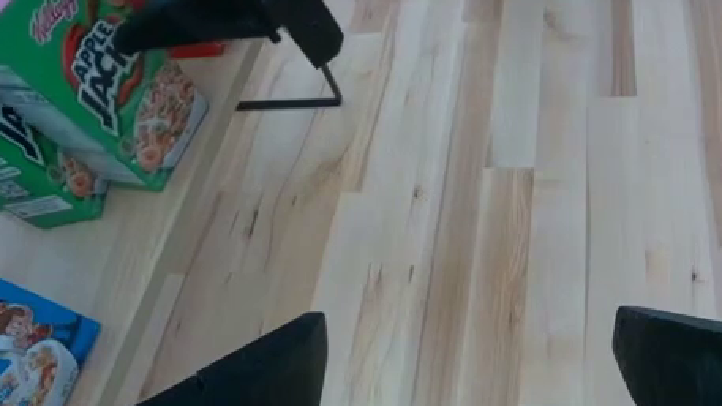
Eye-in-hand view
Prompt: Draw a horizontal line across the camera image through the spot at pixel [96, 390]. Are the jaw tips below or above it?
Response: Above

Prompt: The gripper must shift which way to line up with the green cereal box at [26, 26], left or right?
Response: Left

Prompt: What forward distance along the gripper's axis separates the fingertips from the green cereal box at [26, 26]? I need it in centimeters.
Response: 15.1 cm

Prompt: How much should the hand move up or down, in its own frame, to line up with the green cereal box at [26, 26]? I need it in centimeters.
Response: 7.1 cm up

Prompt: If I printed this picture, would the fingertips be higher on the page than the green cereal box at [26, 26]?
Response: No

